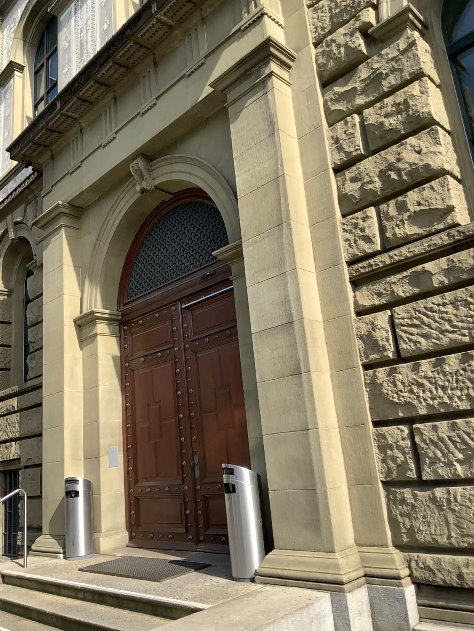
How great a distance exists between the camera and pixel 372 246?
16.3 feet

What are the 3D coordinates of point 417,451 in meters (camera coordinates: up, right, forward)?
(-1.17, 1.49, 4.32)

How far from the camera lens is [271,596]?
409 cm

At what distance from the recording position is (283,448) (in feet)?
16.2

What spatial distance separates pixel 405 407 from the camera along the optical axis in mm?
4430

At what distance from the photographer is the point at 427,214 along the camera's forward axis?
4.61 metres

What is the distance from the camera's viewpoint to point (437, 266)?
4.46 metres

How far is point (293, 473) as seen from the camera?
482cm

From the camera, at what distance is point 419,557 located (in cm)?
417

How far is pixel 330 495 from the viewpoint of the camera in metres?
4.47

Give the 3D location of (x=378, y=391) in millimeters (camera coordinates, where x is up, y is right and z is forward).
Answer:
(-732, 1245, 4625)

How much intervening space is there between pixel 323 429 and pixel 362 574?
3.95ft

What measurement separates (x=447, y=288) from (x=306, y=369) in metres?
1.42

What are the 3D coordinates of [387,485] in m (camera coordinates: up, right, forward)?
(-1.51, 1.29, 4.49)
